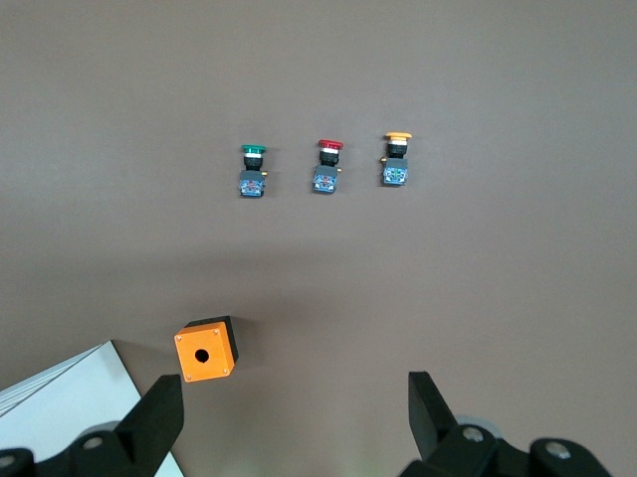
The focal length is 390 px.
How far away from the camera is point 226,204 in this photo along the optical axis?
0.619 m

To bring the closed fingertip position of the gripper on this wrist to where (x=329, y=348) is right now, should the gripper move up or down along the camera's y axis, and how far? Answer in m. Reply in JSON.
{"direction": "down", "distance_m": 0.123}

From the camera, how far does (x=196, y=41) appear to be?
0.586m

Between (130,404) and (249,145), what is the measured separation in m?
0.466

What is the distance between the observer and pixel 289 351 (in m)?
0.651

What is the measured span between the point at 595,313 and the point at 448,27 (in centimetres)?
51.8

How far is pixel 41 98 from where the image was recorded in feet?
1.974

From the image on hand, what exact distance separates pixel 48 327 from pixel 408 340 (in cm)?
61.3

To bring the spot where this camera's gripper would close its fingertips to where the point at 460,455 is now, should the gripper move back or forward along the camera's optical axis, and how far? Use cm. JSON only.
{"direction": "back", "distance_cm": 6.8}

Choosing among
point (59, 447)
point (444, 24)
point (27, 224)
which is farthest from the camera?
point (27, 224)

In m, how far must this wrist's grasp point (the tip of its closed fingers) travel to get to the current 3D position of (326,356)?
0.506

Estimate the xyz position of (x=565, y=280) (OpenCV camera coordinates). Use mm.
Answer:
(401, 67, 625)

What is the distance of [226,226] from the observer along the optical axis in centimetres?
62.4

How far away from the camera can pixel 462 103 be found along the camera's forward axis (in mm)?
591

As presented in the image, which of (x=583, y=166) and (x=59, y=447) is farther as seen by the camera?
(x=583, y=166)

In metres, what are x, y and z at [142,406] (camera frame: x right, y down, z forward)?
(-0.058, 0.054, 0.124)

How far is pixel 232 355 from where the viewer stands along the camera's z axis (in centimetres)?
62.0

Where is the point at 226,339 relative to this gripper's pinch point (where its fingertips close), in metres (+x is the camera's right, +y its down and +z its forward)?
(-0.138, 0.097, 0.443)

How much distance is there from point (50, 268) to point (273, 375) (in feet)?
1.360

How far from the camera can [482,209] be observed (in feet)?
2.010

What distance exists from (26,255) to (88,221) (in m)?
0.124

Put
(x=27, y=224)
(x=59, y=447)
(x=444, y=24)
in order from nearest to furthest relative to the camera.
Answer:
(x=59, y=447)
(x=444, y=24)
(x=27, y=224)

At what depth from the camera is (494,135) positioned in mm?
597

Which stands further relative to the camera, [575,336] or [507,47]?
[575,336]

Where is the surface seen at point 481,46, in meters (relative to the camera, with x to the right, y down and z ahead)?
(0.243, -0.294, 0.579)

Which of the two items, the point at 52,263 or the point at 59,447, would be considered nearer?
the point at 59,447

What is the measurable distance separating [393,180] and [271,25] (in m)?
0.300
